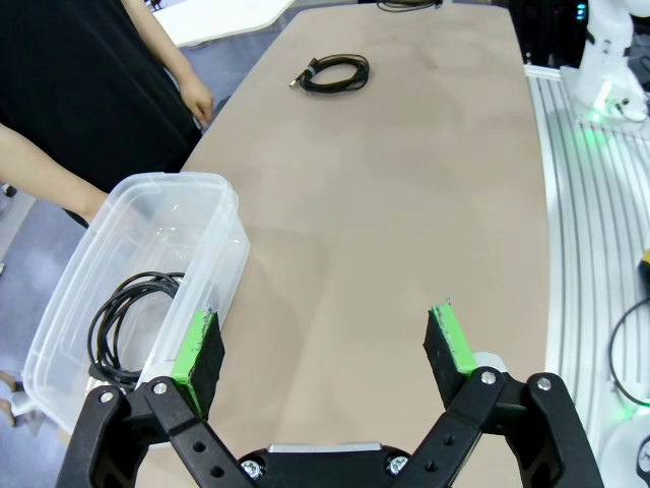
Q: Which one's further back, pixel x=198, y=40 or pixel x=527, y=393? Answer in JSON.
A: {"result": "pixel x=198, y=40"}
Q: How far away from the viewer does pixel x=123, y=63 sit in inches? Answer in JSON.
A: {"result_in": 23.2}
Q: How far would I have to move to get from pixel x=527, y=393 to pixel x=407, y=90 in a straight line in inches? Answer in JSON.
A: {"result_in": 24.4}
Q: Which of these is closer to the viewer: pixel x=248, y=255 or pixel x=407, y=90? Answer in JSON.
A: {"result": "pixel x=248, y=255"}
Q: Check if pixel x=186, y=157 is closer to camera than pixel x=107, y=452. Answer in JSON.
A: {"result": false}
Q: Distance from pixel x=123, y=63 to pixel x=107, y=452 in inches? Answer in JSON.
A: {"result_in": 29.5}
Q: Measure the straight-line distance from pixel x=186, y=157 to pixel x=248, y=255. I need it in inches. Answer in JSON.
A: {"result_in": 16.9}
